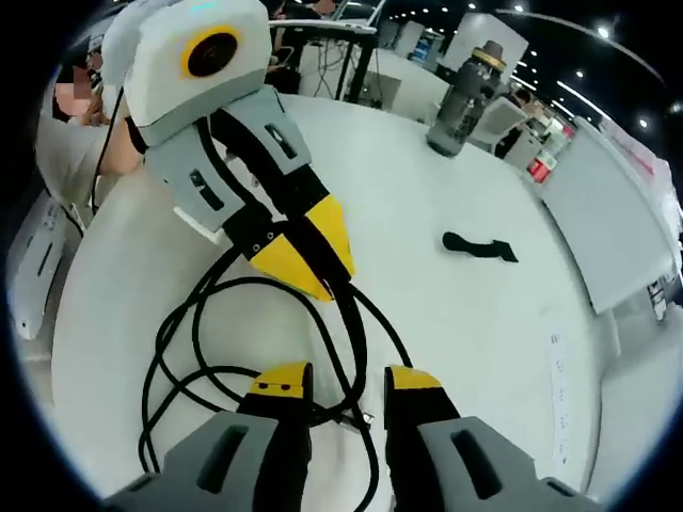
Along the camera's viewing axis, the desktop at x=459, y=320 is 181 mm out.
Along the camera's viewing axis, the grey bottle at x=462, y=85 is 260 mm out.
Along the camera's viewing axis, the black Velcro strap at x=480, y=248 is 240 mm out.
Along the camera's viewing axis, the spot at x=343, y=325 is 154 mm out.
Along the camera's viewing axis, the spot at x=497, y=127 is 1080 mm out.
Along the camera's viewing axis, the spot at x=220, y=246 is 160 mm out.
